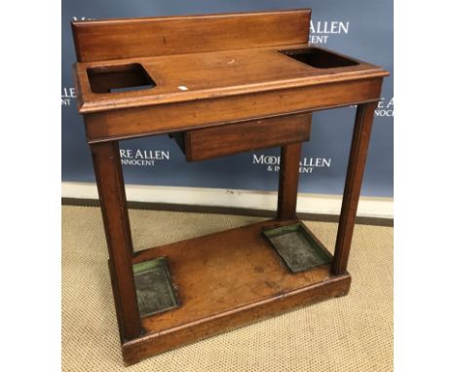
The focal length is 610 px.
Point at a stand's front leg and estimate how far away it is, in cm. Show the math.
Position in the image: (118, 235)
Edge pixels: (104, 143), (132, 338)
Span in the image = sqrt((132 - 104)^2 + (338 - 143)^2) = 197 px
Physical span: about 52.5 cm
Distance from the camera = focal length * physical span / span in the image = 610 * 52.5 / 197 = 162.6 cm
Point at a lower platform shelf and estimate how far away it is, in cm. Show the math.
Position in the image: (227, 286)
Edge pixels: (124, 343), (328, 263)
Span in the image = sqrt((328 - 124)^2 + (343 - 263)^2) = 219 px
Physical span: about 71.0 cm
Distance from the camera = focal length * physical span / span in the image = 610 * 71.0 / 219 = 197.8 cm
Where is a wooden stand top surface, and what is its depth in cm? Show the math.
Position in the image: (201, 59)
Edge pixels: (75, 65), (385, 71)
Span in the image = sqrt((385 - 75)^2 + (71 - 65)^2) = 310 px
Physical span: about 89.3 cm
Distance from the camera = focal length * physical span / span in the image = 610 * 89.3 / 310 = 175.7 cm
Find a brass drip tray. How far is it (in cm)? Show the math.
Position in the image: (297, 247)
Edge pixels: (263, 230), (327, 263)
Span in the image = sqrt((327 - 263)^2 + (263 - 230)^2) = 72 px
Physical span: about 25.6 cm
Distance from the camera = focal length * physical span / span in the image = 610 * 25.6 / 72 = 216.9 cm
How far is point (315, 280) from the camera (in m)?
1.975
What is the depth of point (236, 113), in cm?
157.7
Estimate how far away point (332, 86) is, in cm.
164.4
